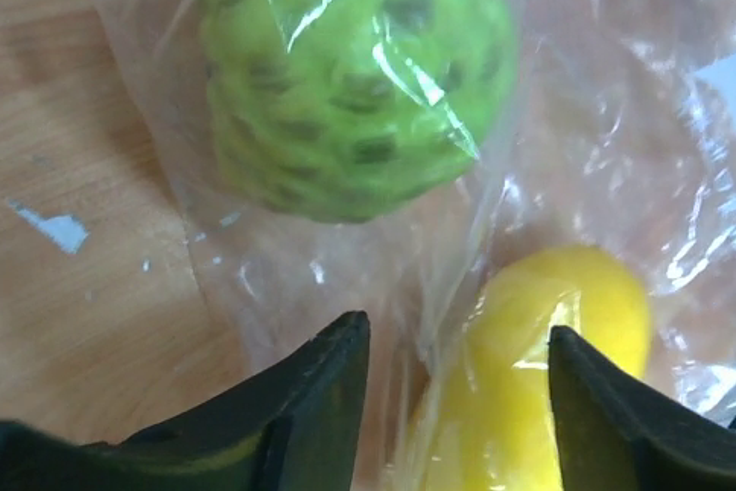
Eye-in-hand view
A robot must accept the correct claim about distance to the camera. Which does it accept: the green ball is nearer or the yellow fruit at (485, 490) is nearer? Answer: The green ball is nearer
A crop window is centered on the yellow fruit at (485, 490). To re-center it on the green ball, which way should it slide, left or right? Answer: Left
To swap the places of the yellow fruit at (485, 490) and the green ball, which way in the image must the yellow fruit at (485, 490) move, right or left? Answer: Left
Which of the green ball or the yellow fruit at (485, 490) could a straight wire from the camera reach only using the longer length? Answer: The yellow fruit
